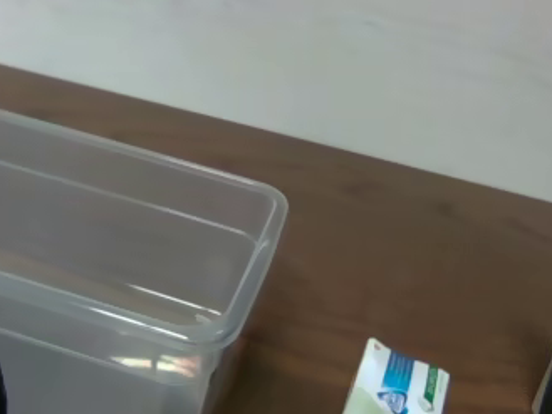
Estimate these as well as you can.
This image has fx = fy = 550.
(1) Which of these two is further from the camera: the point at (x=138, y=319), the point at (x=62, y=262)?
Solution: the point at (x=62, y=262)
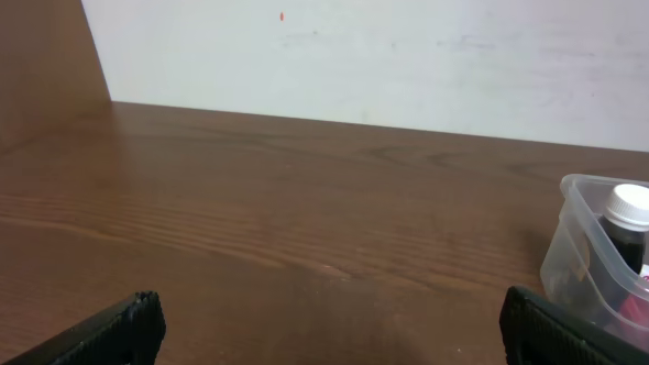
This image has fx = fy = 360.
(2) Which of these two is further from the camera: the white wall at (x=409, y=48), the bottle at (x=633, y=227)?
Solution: the white wall
